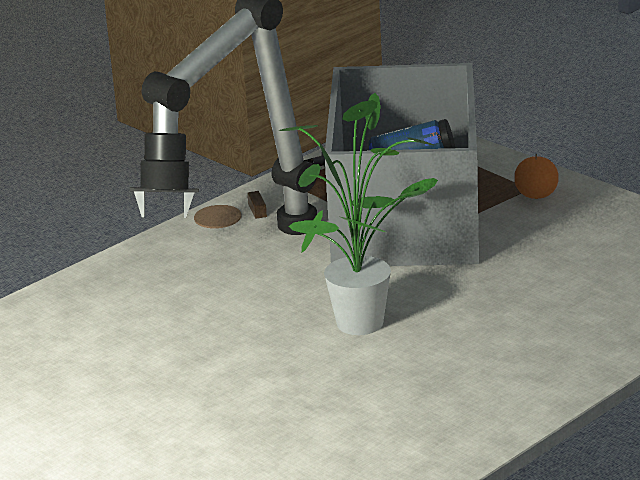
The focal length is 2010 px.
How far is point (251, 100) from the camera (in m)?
5.497
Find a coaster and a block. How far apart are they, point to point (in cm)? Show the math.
Coaster: at (217, 216), depth ~ 373.2 cm
Block: at (257, 204), depth ~ 371.5 cm
Offset across the image ~ 7.8 cm
Depth offset = 373.2 - 371.5 = 1.7 cm
Distance = sqrt(offset across the image**2 + depth offset**2) = sqrt(7.8**2 + 1.7**2) = 8.0 cm
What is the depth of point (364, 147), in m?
3.835
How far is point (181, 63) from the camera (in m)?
3.395
